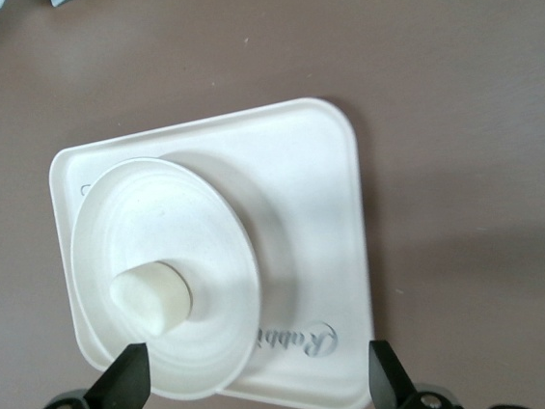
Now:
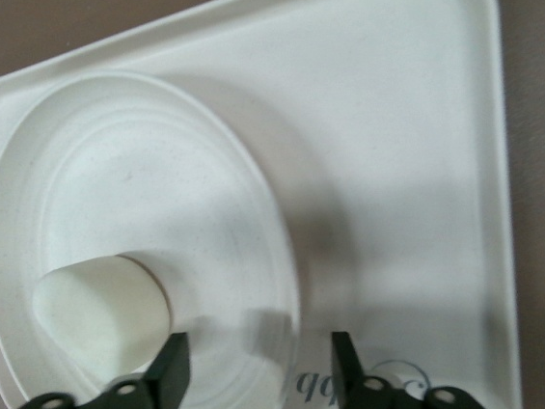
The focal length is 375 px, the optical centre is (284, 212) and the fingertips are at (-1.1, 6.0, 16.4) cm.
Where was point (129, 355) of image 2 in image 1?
[168, 321]
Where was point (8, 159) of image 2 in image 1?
[86, 203]
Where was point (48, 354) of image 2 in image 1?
[113, 323]
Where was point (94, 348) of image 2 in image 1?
[148, 317]
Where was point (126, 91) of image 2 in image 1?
[159, 163]
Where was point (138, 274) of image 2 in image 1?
[171, 273]
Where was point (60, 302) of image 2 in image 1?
[128, 291]
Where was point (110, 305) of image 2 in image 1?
[157, 292]
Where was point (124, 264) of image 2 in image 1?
[162, 268]
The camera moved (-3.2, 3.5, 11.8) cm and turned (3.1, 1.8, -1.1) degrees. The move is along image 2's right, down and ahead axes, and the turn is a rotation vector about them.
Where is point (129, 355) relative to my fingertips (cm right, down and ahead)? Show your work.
In image 1: (168, 321)
Lens distortion: small
Without the rotation = (168, 321) rotated by (-3.1, -1.8, 1.1) degrees = (150, 342)
Disparity in x = 150 - 129 = 21 px
Pixels from centre = 150 - 284 = -134 px
Depth = (focal length × move right - pixels from centre × move ahead) / disparity = (375 × (-3.2) - (-134) × 11.8) / 21 = (-1200 - (-1581.2)) / 21 = 381.2 / 21 = 18.2 cm
Right of the camera = (x - centre x) × depth / focal length = (129 - 284) × 18.2 / 375 = -7.5 cm
Down from the camera = (y - centre y) × depth / focal length = (355 - 212) × 18.2 / 375 = 6.9 cm
From the fingertips = (right, down, depth) - fingertips = (-7.5, 6.9, 18.2) - (-1.1, 6.0, 16.4) = (-6.4, 0.9, 1.8) cm
Would closing now pinch that exact spot? no
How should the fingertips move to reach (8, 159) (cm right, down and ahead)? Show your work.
In image 1: (86, 203)
Lens distortion: small
Without the rotation = (86, 203) rotated by (-3.1, -1.8, 1.1) degrees = (71, 219)
Disparity in x = 71 - 8 = 63 px
Pixels from centre = 71 - 284 = -213 px
Depth = (focal length × move right - pixels from centre × move ahead) / disparity = (375 × (-3.2) - (-213) × 11.8) / 63 = (-1200 - (-2513.4)) / 63 = 1313.4 / 63 = 20.8 cm
Right of the camera ≈ -15.5 cm
Down from the camera ≈ -3.0 cm
From the fingertips = (right, down, depth) - fingertips = (-15.5, -3.0, 20.8) - (-1.1, 6.0, 16.4) = (-14.4, -9.0, 4.4) cm
Would closing now pinch that exact spot? no
